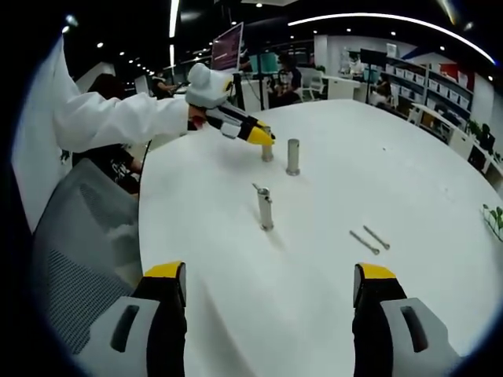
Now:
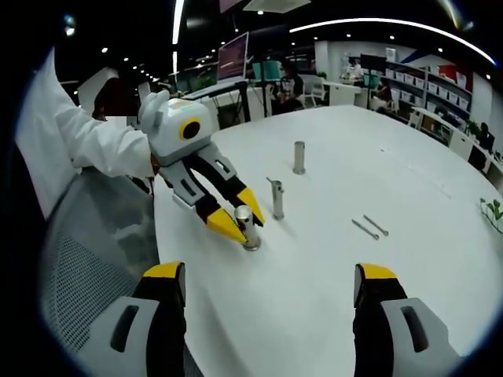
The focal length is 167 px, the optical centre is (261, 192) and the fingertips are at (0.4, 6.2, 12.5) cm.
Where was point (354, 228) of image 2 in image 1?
[352, 241]
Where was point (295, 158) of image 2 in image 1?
[289, 157]
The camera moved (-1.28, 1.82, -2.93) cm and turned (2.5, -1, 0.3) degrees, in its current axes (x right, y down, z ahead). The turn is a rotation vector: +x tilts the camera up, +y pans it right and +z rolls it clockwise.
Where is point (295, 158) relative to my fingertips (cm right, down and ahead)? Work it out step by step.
In image 1: (289, 157)
Lens distortion: small
Corrected for the turn = (289, 157) rotated by (-2.5, 1, -0.3) degrees = (292, 164)
Disparity in y = 164 − 158 = 6 px, too small to triangulate
Estimated depth ≈ 31.4 cm
Right of the camera ≈ 6.6 cm
Down from the camera ≈ -6.6 cm
From the fingertips = (right, down, depth) − fingertips = (6.6, -6.6, 31.4) − (0.4, 6.2, 12.5) = (6.2, -12.8, 18.9) cm
Between the fingers? no
